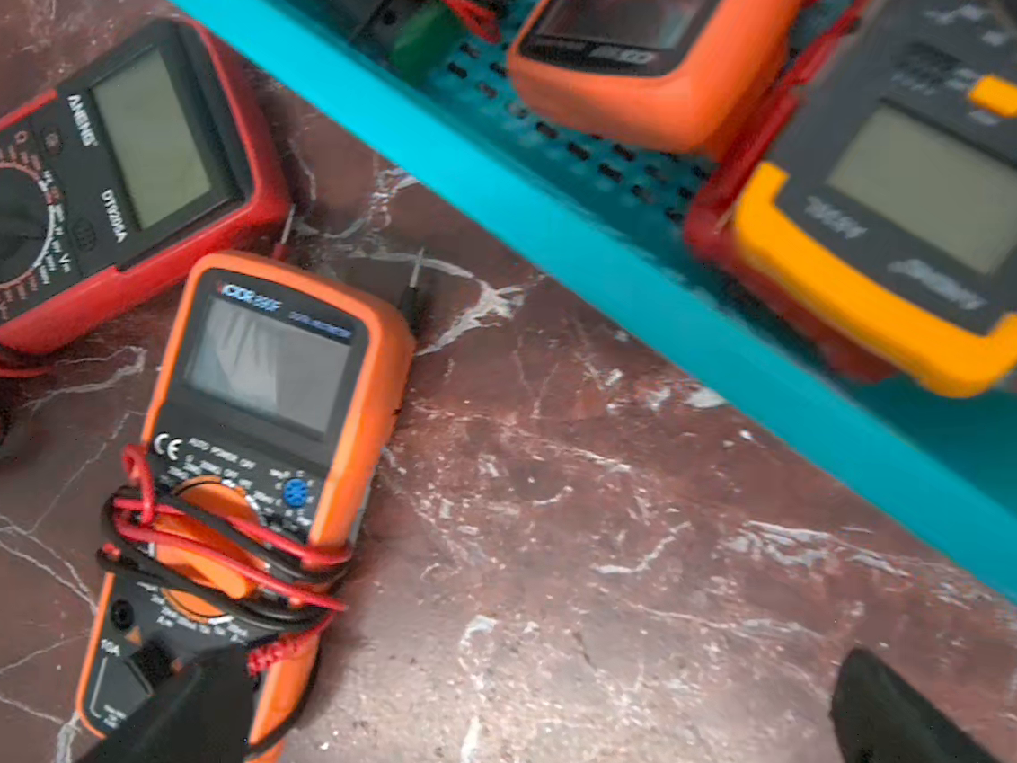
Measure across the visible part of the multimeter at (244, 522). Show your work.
Actual size ≈ 7.0 cm
Edges: (150, 492), (346, 556)
Size in the image = sqrt((346 - 150)^2 + (556 - 492)^2) = 206 px
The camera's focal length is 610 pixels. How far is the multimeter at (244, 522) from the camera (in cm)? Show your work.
Distance = focal length * actual size / size in the image = 610 * 7.0 / 206 = 20.7 cm
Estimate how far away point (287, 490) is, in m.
0.20
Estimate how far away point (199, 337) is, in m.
0.21
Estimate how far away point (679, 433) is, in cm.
22.8
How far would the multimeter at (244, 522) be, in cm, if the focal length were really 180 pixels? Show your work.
Distance = focal length * actual size / size in the image = 180 * 7.0 / 206 = 6.1 cm
